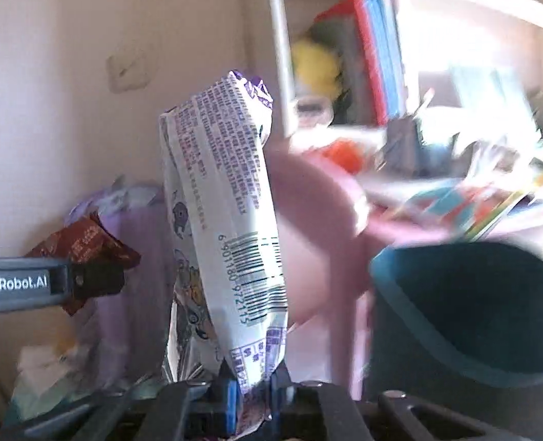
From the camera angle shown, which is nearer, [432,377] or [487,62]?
[432,377]

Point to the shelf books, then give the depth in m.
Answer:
[371,56], 0.694 m

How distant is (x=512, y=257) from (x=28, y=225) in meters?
0.961

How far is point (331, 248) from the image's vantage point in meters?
0.490

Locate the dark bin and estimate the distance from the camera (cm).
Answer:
(483, 333), 41.0 cm

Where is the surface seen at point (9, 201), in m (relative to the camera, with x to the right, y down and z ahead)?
(-0.626, -0.068, 0.763)

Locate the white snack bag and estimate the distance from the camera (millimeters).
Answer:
(226, 245), 119 millimeters

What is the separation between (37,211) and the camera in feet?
2.593

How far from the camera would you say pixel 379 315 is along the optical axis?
316 mm

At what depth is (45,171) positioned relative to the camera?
2.549ft

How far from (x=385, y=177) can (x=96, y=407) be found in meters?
0.574

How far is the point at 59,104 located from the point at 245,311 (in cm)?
85.1

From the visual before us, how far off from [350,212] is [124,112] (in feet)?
1.973

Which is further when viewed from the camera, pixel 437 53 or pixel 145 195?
pixel 437 53

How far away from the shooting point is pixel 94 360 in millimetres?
685

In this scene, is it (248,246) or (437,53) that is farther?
(437,53)

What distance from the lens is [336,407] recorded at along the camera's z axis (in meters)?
0.079

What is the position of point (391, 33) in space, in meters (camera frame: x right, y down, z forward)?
(0.245, -0.391, 0.688)

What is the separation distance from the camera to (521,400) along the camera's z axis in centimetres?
18.4

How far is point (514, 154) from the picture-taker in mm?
546
